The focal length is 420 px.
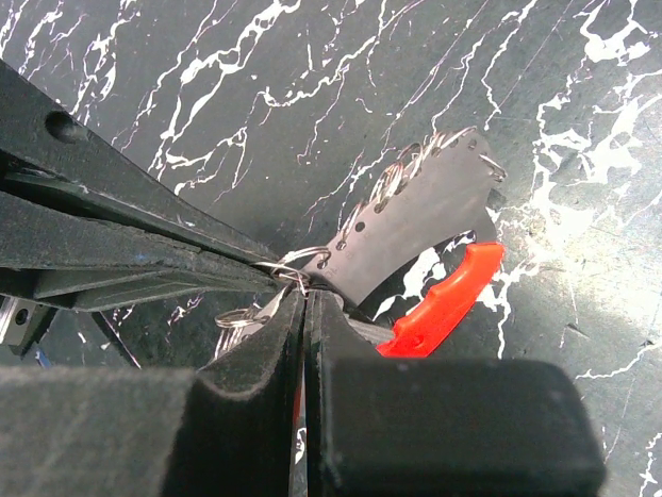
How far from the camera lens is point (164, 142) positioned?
30.4 centimetres

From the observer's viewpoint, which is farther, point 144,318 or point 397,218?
point 144,318

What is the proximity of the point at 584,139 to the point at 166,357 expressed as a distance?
27.5 centimetres

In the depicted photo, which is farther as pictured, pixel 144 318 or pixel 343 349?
pixel 144 318

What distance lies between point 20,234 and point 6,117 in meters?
0.03

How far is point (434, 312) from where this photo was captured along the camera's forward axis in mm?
186

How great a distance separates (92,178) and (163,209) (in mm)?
20

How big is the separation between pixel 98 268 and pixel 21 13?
0.44 meters

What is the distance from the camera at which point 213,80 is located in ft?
0.95

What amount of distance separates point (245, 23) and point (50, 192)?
8.70 inches

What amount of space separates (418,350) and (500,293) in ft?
0.16

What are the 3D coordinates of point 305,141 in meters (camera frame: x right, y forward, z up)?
(-0.015, 0.254, 0.065)

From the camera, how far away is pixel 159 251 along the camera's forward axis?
0.403ft

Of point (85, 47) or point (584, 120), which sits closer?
point (584, 120)

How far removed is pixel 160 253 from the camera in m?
0.12

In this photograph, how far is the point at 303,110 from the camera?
257mm

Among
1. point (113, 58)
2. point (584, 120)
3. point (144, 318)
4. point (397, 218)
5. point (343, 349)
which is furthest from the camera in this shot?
point (113, 58)

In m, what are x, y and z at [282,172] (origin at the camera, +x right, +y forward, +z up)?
(-0.030, 0.259, 0.047)

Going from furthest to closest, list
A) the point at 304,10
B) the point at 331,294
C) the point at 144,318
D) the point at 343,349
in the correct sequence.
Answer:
the point at 144,318
the point at 304,10
the point at 331,294
the point at 343,349

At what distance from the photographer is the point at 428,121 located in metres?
0.22

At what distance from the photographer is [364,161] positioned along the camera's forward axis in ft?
0.78

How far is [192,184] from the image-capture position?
28.8 cm

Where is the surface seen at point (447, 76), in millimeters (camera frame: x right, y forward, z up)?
(62, 222, 91)
